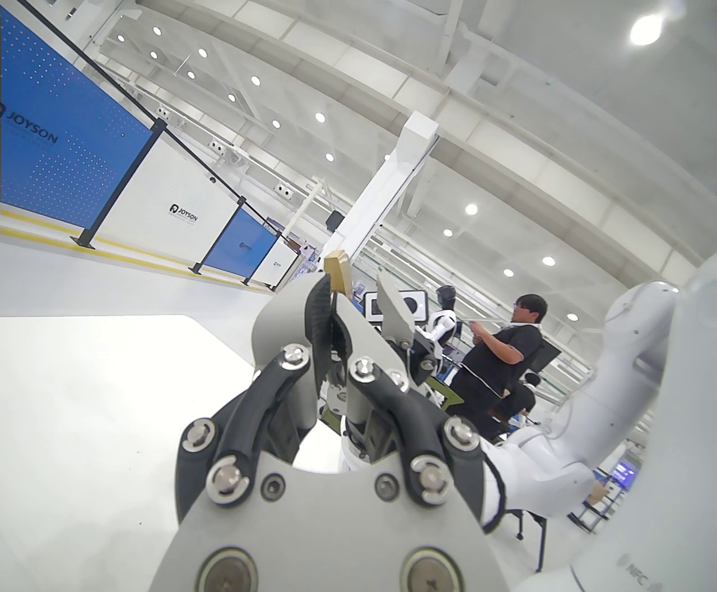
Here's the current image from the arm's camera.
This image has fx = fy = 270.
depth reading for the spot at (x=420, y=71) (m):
5.0
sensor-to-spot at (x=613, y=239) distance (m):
4.7
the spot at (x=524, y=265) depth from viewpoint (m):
6.2
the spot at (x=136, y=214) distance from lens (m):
2.4
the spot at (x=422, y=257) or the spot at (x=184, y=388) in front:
spot at (x=184, y=388)
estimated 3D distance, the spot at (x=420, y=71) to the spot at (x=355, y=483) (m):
6.9
